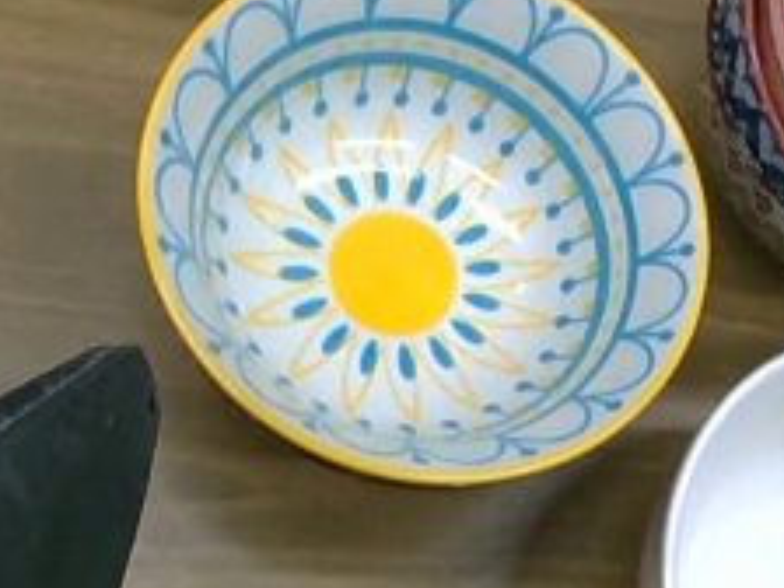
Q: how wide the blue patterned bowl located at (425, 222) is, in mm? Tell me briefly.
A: To fit around the blue patterned bowl located at (425, 222), the fingers should spread 119 mm.
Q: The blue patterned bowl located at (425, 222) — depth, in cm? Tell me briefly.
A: The camera sees the blue patterned bowl located at (425, 222) at a depth of 33.1 cm.
